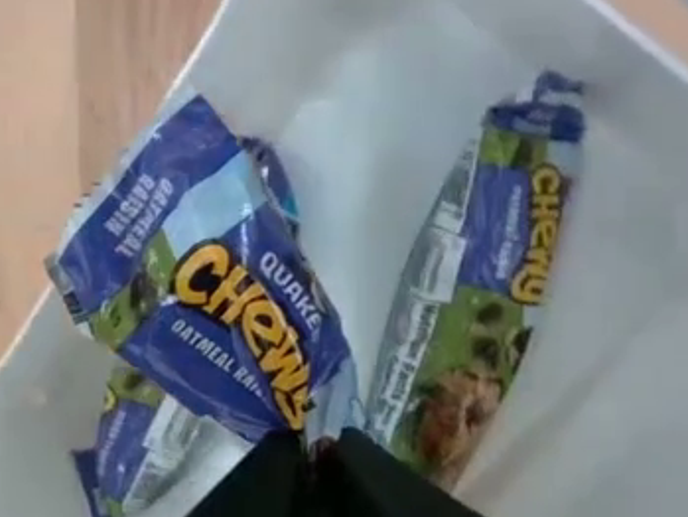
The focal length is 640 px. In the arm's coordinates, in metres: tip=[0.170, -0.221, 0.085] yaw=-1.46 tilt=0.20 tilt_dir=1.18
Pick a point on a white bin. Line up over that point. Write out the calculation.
White bin: at (647, 285)
Going straight down, the gripper lands at: (342, 337)
Error right in the image ≈ 0.086 m
Error up in the image ≈ 0.019 m
Image right, in the arm's axes = (cos(yaw), sin(yaw)) = (cos(-1.46), sin(-1.46)) = (0.111, -0.994)
Image up, in the arm's axes = (-sin(yaw), cos(yaw)) = (0.994, 0.111)
Move = error right × image right + error up × image up = 0.086 × (0.111, -0.994) + 0.019 × (0.994, 0.111) = (0.028, -0.083) m
Goal = tip + move = (0.170, -0.221) + (0.028, -0.083) = (0.198, -0.304) m
Distance to move = √(0.028² + (-0.083)²) = 0.088 m
Lined up before moving (within 0.02 m)? 0.088 ≥ 0.02, so no
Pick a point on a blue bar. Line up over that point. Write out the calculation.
Blue bar: at (204, 302)
Going straight down, the gripper lands at: (342, 337)
Error right in the image ≈ -0.020 m
Error up in the image ≈ 0.026 m
Image right, in the arm's axes = (cos(yaw), sin(yaw)) = (cos(-1.46), sin(-1.46)) = (0.111, -0.994)
Image up, in the arm's axes = (-sin(yaw), cos(yaw)) = (0.994, 0.111)
Move = error right × image right + error up × image up = -0.020 × (0.111, -0.994) + 0.026 × (0.994, 0.111) = (0.024, 0.023) m
Goal = tip + move = (0.170, -0.221) + (0.024, 0.023) = (0.194, -0.198) m
Distance to move = √(0.024² + 0.023²) = 0.033 m
Lined up before moving (within 0.02 m)? 0.033 ≥ 0.02, so no
